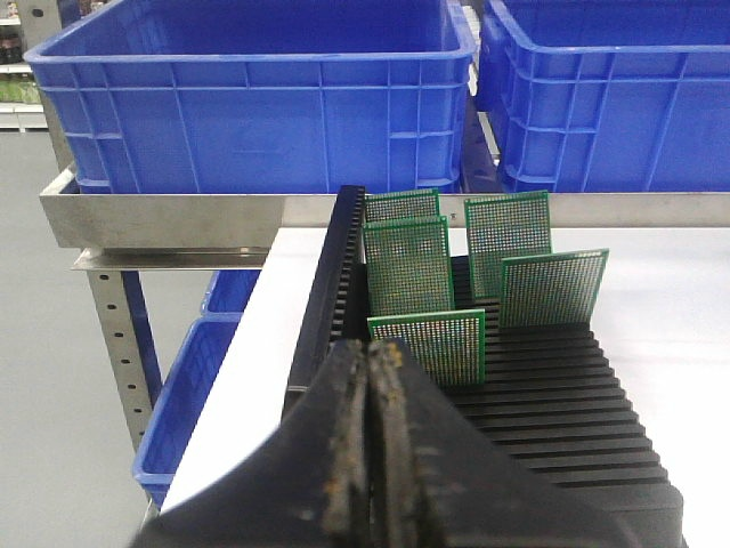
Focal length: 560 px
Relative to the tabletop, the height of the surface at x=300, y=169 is 6.3 cm.
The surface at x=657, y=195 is 3.3 cm above the tabletop.
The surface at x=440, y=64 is 16.8 cm above the tabletop.
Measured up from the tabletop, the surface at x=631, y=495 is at 3.5 cm.
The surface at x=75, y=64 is 17.5 cm above the tabletop.
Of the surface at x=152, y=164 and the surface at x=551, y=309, the surface at x=152, y=164 is higher.
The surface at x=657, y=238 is 0.0 cm above the tabletop.
